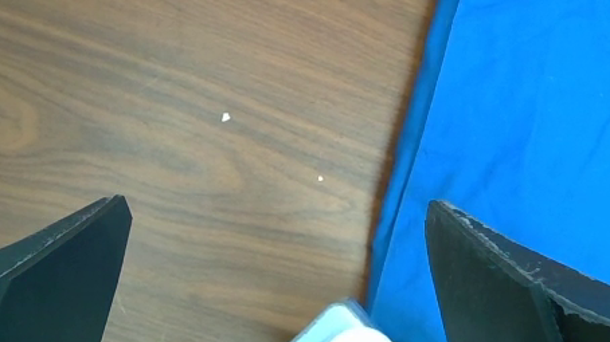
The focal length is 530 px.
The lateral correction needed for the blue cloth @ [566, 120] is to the right.
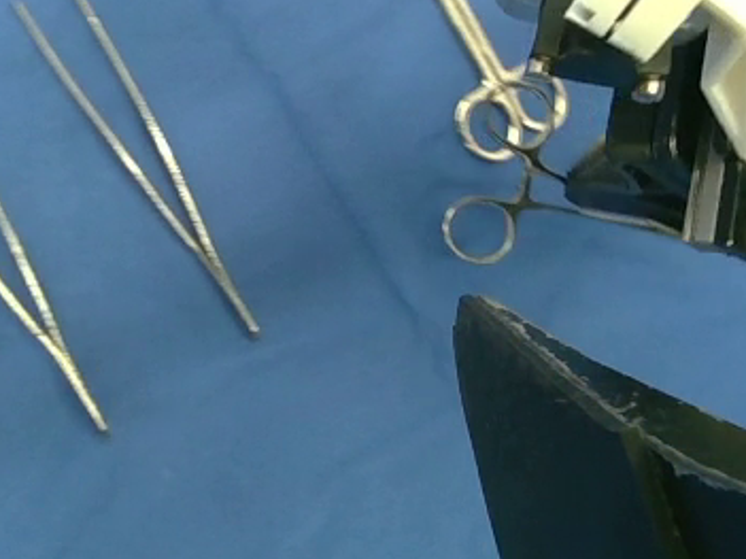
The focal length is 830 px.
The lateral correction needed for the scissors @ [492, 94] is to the right.
